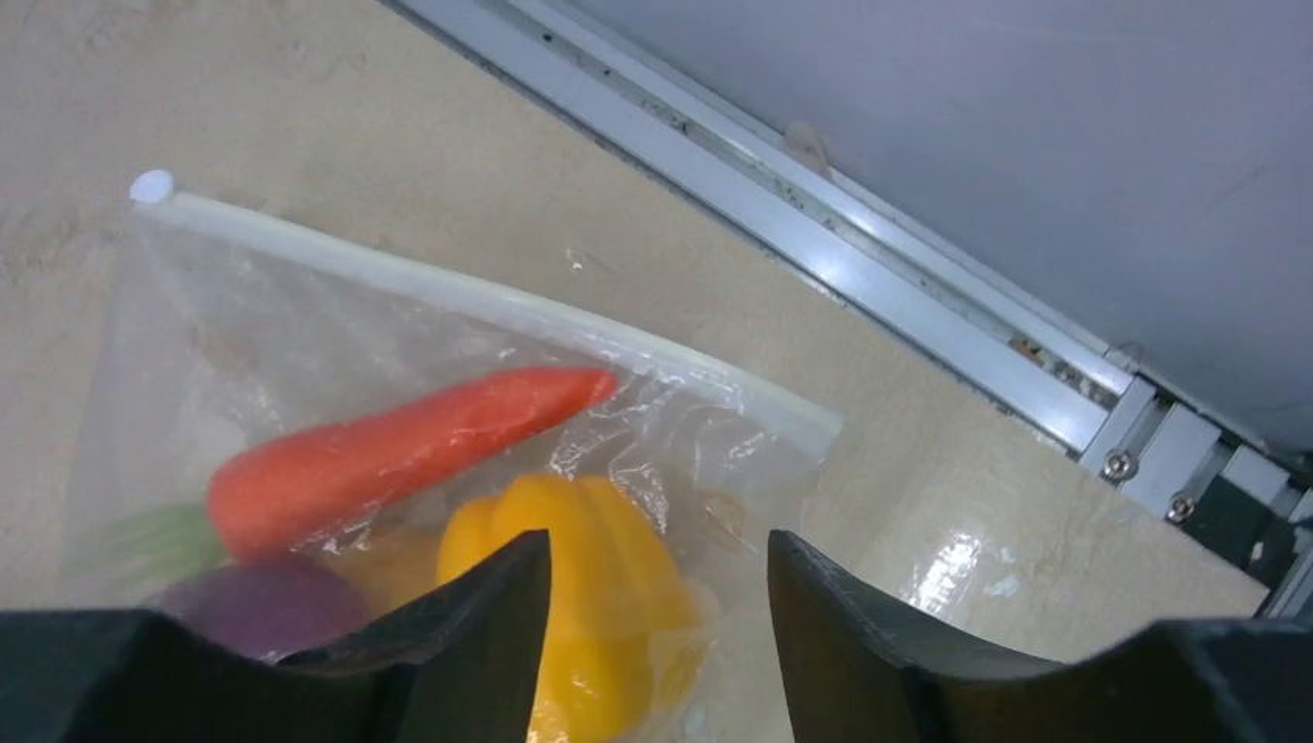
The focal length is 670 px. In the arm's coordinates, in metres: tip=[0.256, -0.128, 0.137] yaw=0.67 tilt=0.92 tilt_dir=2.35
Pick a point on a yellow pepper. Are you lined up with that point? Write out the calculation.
Yellow pepper: pixel (596, 595)
Going straight down, the gripper lands at: (702, 523)
Offset right in the picture ≈ -0.024 m
Offset up in the picture ≈ -0.017 m
Picture right, in the arm's axes = (cos(yaw), sin(yaw)) = (cos(0.67), sin(0.67)) = (0.784, 0.621)
Picture up, in the arm's axes = (-sin(yaw), cos(yaw)) = (-0.621, 0.784)
Move = offset right × picture right + offset up × picture up = -0.024 × (0.784, 0.621) + (-0.017) × (-0.621, 0.784) = (-0.008, -0.028) m
Goal = tip + move = (0.256, -0.128) + (-0.008, -0.028) = (0.248, -0.156) m
Distance to move = √((-0.008)² + (-0.028)²) = 0.029 m
Lined up (within 0.02 m)? 0.029 ≥ 0.02, so no
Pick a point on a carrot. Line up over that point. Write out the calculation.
Carrot: pixel (403, 441)
Going straight down, the gripper lands at: (702, 523)
Offset right in the picture ≈ -0.097 m
Offset up in the picture ≈ 0.030 m
Picture right, in the arm's axes = (cos(yaw), sin(yaw)) = (cos(0.67), sin(0.67)) = (0.784, 0.621)
Picture up, in the arm's axes = (-sin(yaw), cos(yaw)) = (-0.621, 0.784)
Move = offset right × picture right + offset up × picture up = -0.097 × (0.784, 0.621) + 0.030 × (-0.621, 0.784) = (-0.095, -0.037) m
Goal = tip + move = (0.256, -0.128) + (-0.095, -0.037) = (0.161, -0.165) m
Distance to move = √((-0.095)² + (-0.037)²) = 0.102 m
Lined up to begin with (within 0.02 m)? 0.102 ≥ 0.02, so no
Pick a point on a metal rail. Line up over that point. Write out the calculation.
Metal rail: pixel (867, 296)
Going straight down, the gripper lands at: (702, 523)
Offset right in the picture ≈ 0.072 m
Offset up in the picture ≈ 0.094 m
Picture right, in the arm's axes = (cos(yaw), sin(yaw)) = (cos(0.67), sin(0.67)) = (0.784, 0.621)
Picture up, in the arm's axes = (-sin(yaw), cos(yaw)) = (-0.621, 0.784)
Move = offset right × picture right + offset up × picture up = 0.072 × (0.784, 0.621) + 0.094 × (-0.621, 0.784) = (-0.002, 0.118) m
Goal = tip + move = (0.256, -0.128) + (-0.002, 0.118) = (0.254, -0.010) m
Distance to move = √((-0.002)² + 0.118²) = 0.118 m
Lined up to begin with (within 0.02 m)? 0.118 ≥ 0.02, so no
